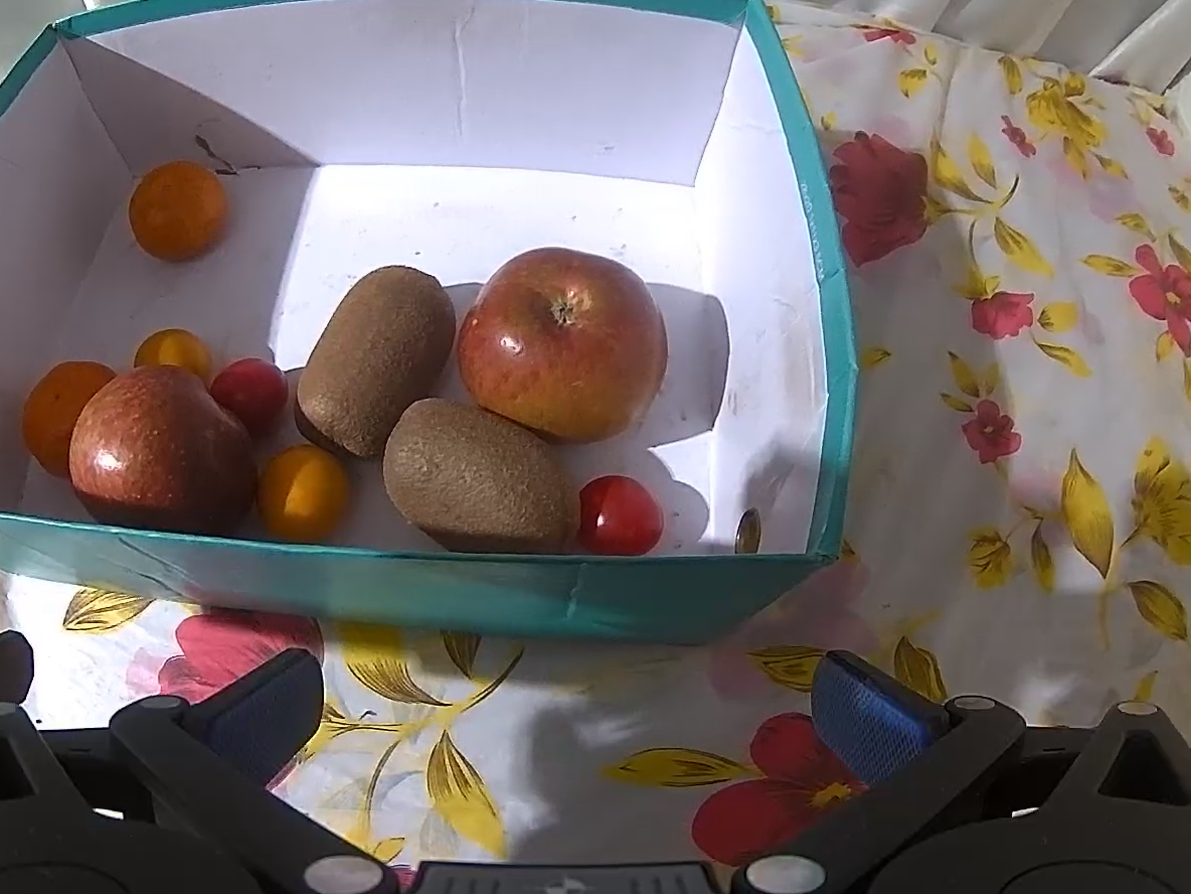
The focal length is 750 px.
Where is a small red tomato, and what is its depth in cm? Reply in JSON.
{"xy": [624, 522], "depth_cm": 23.8}
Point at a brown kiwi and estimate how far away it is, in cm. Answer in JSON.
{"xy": [383, 349], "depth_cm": 24.3}
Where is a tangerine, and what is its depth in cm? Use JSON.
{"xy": [177, 203], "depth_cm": 26.9}
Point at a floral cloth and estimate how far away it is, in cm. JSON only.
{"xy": [1104, 490], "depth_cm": 27.6}
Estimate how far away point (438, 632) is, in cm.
24.5
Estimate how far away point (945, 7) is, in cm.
35.5
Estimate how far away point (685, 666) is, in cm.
24.5
